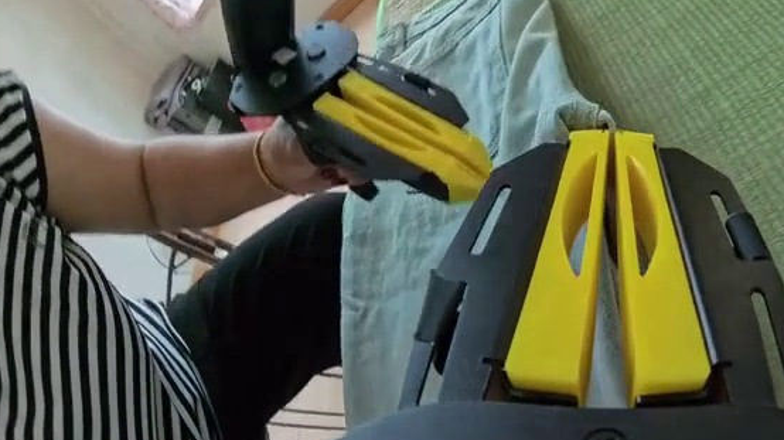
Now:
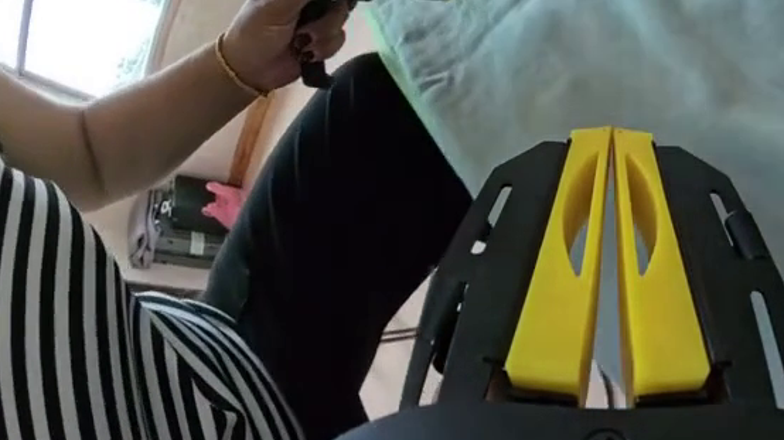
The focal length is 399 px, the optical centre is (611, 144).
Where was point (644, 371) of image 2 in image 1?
on the gripper
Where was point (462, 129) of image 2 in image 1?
[359, 368]
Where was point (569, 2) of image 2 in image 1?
hidden
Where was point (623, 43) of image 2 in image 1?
hidden
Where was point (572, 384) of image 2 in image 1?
on the gripper
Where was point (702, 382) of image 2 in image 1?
on the gripper
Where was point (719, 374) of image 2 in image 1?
on the gripper
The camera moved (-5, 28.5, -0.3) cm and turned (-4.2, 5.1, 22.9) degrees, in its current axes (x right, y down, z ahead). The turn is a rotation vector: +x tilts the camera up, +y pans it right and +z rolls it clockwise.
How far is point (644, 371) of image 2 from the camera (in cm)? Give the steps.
In image 1: it moves with the camera, so can't triangulate
Depth ≈ 6.0 cm
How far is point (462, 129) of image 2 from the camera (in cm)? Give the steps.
In image 1: (359, 368)
Lens distortion: too large to triangulate
Depth ≈ 30.4 cm
